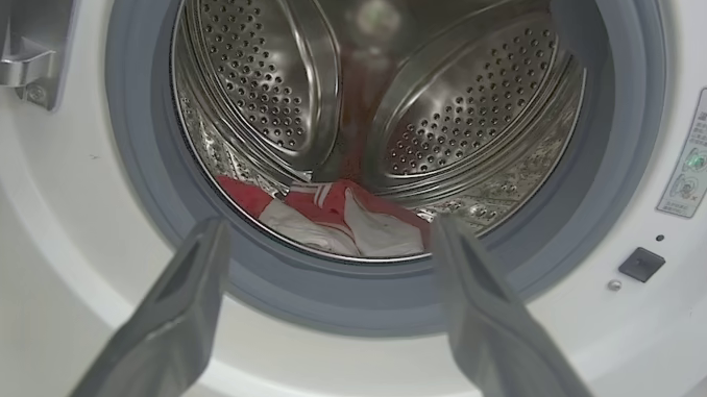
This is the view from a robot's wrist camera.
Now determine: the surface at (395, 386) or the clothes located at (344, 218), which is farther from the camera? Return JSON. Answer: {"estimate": "clothes located at (344, 218)"}
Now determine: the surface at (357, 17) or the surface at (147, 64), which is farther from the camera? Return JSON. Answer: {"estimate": "surface at (357, 17)"}
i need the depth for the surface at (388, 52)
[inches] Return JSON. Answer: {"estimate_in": 27.3}
